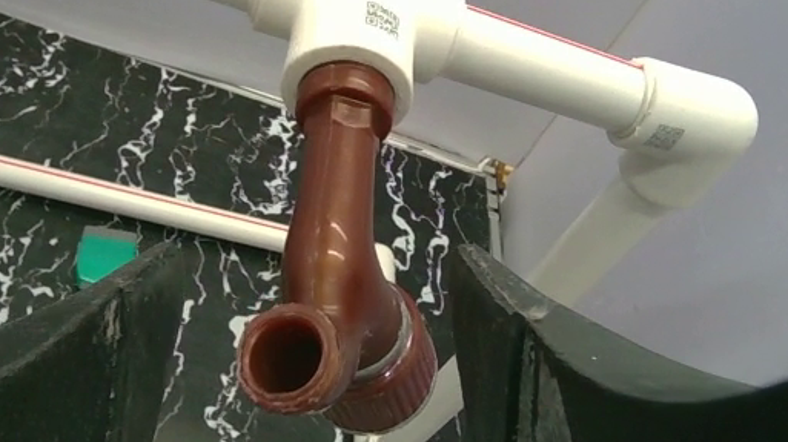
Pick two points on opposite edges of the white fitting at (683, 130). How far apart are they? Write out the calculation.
Physical size: about 5.1 cm
Edges: (656, 204), (705, 74)
Size in pixels = sqrt((705 - 656)^2 + (204 - 74)^2) = 139 px
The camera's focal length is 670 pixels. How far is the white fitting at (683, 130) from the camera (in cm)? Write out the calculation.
Depth = focal length * physical size / size in pixels = 670 * 5.1 / 139 = 24.6 cm
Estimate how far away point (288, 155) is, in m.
0.703
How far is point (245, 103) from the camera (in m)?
0.734
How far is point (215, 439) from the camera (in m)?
0.483
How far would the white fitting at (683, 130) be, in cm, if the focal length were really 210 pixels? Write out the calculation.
Depth = focal length * physical size / size in pixels = 210 * 5.1 / 139 = 7.7 cm
